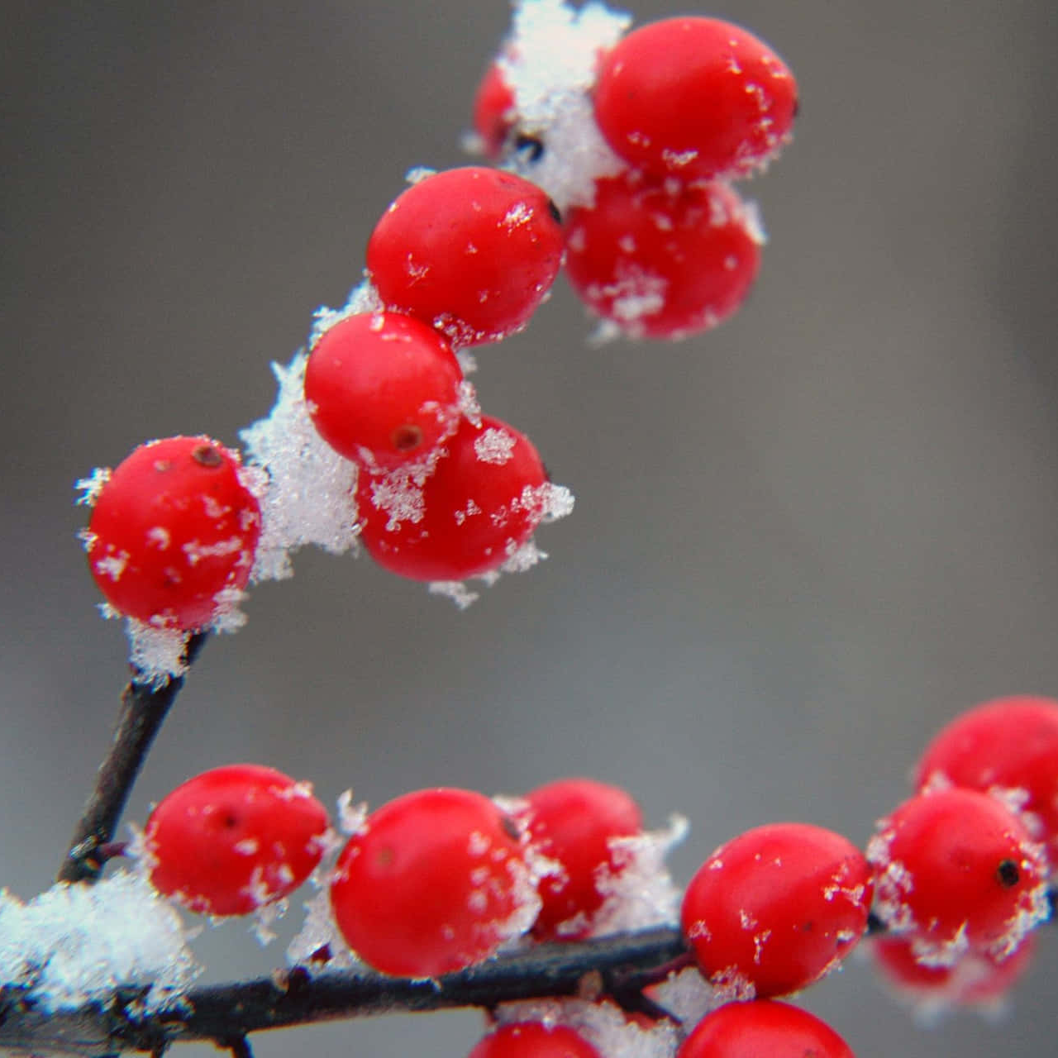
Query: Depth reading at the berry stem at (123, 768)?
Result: 2.0 inches
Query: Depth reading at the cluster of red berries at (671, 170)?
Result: 2.1 inches
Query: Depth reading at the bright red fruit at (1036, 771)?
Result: 2.4 inches
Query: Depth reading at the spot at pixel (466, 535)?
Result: 1.9 inches
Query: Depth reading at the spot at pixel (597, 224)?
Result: 2.2 inches
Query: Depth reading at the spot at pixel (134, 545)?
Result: 1.8 inches
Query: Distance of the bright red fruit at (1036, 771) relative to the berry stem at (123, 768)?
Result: 1.4 inches
